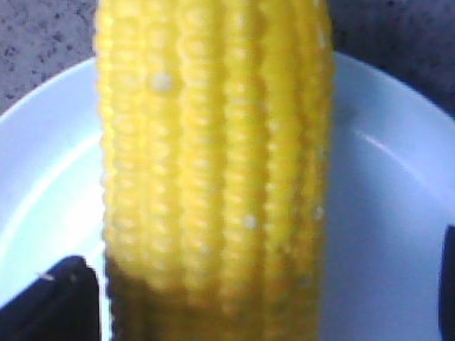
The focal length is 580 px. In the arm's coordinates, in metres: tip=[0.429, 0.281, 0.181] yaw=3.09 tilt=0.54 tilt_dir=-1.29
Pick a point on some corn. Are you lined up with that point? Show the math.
Corn: at (214, 32)
Spot straight below the gripper: (277, 294)
Offset right in the image ~ -0.006 m
Offset up in the image ~ 0.048 m
Image right, in the arm's axes = (cos(yaw), sin(yaw)) = (cos(3.09), sin(3.09)) = (-0.999, 0.052)
Image up, in the arm's axes = (-sin(yaw), cos(yaw)) = (-0.052, -0.999)
Move = offset right * image right + offset up * image up = -0.006 * (-0.999, 0.052) + 0.048 * (-0.052, -0.999) = (0.003, -0.048) m
New position = tip + move = (0.429, 0.281) + (0.003, -0.048) = (0.432, 0.233) m
Distance to move = sqrt(0.003**2 + (-0.048)**2) = 0.048 m
Lined up (within 0.02 m)? 0.048 >= 0.02, so no
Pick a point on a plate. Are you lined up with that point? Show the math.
Plate: at (18, 206)
Spot straight below the gripper: (277, 294)
Offset right in the image ~ -0.084 m
Offset up in the image ~ 0.020 m
Image right, in the arm's axes = (cos(yaw), sin(yaw)) = (cos(3.09), sin(3.09)) = (-0.999, 0.052)
Image up, in the arm's axes = (-sin(yaw), cos(yaw)) = (-0.052, -0.999)
Move = offset right * image right + offset up * image up = -0.084 * (-0.999, 0.052) + 0.020 * (-0.052, -0.999) = (0.083, -0.024) m
New position = tip + move = (0.429, 0.281) + (0.083, -0.024) = (0.512, 0.257) m
Distance to move = sqrt(0.083**2 + (-0.024)**2) = 0.086 m
Lined up (within 0.02 m)? 0.086 >= 0.02, so no
